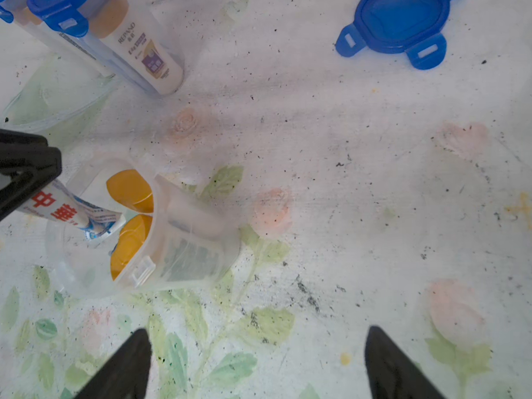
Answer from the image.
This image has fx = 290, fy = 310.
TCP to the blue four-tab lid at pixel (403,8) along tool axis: 27 centimetres.
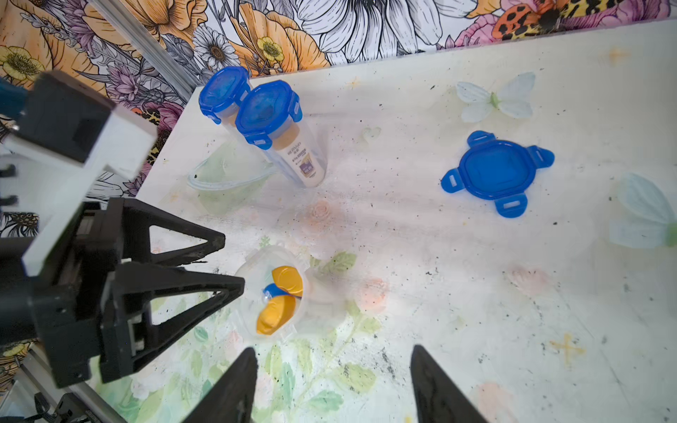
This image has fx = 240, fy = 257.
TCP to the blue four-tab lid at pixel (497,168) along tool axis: 25 centimetres.
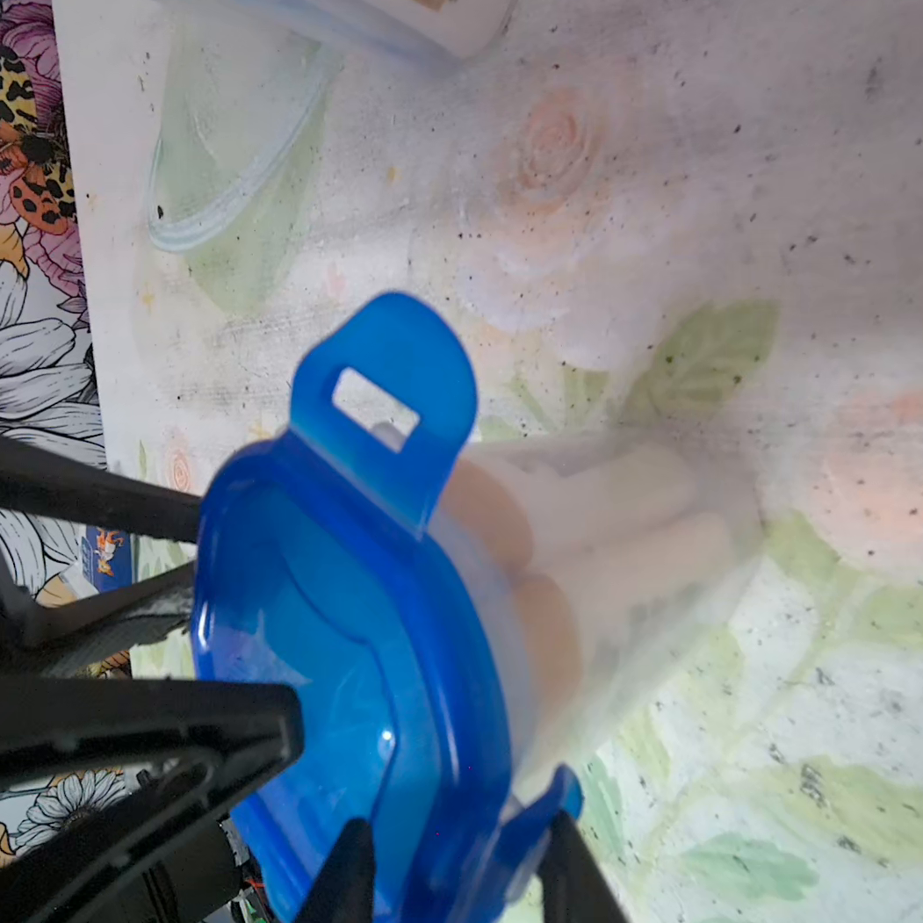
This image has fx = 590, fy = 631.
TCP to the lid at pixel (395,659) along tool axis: 1 centimetre.
